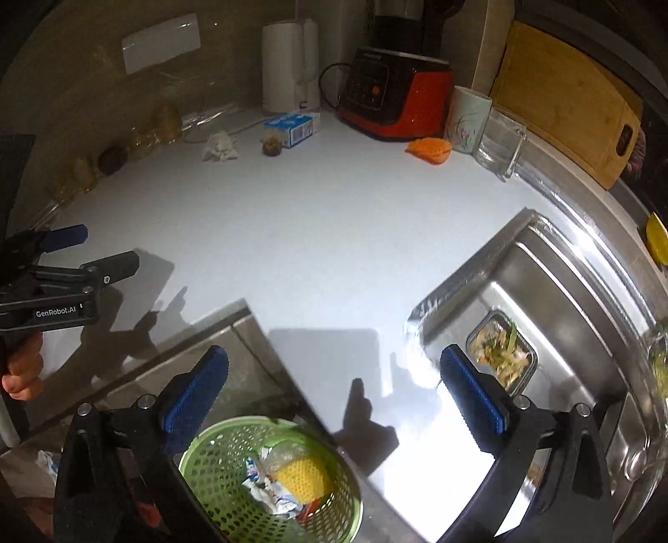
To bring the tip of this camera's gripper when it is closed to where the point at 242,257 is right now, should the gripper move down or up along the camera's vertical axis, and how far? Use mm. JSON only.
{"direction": "up", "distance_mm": 55}

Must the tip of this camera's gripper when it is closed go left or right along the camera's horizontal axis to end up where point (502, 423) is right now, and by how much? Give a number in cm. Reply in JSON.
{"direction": "right", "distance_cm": 5.1}

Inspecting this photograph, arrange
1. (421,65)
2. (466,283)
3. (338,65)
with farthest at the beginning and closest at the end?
(338,65)
(421,65)
(466,283)

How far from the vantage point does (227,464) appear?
36.5 cm

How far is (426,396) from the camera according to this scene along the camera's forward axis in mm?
191

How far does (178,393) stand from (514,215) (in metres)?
0.467

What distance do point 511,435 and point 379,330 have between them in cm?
17.5

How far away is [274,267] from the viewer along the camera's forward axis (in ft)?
0.868

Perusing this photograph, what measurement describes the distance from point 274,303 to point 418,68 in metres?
0.461

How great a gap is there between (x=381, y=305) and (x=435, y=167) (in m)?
0.305

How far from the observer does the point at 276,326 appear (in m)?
0.226

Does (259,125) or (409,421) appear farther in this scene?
(259,125)

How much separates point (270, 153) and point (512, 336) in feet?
1.909

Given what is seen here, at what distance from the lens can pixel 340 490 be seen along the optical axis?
0.344 meters

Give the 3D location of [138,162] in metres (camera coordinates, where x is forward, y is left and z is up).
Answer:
(0.435, 0.459, 0.264)

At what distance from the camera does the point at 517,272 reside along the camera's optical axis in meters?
0.431

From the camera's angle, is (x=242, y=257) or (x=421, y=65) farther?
(x=421, y=65)

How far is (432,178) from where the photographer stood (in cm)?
38.1

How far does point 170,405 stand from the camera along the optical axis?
0.062 metres

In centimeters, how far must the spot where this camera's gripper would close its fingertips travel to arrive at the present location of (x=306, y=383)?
8.9

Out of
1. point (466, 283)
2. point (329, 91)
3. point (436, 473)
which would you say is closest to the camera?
point (436, 473)

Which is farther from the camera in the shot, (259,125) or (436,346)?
(259,125)

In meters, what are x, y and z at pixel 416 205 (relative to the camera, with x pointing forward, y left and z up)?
(0.333, -0.114, 0.094)

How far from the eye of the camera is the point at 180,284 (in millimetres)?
248

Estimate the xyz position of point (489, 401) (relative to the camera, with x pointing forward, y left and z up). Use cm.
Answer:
(6.6, -5.2, -4.2)

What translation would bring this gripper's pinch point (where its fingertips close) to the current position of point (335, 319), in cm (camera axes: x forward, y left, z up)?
(10.3, -0.1, -0.5)
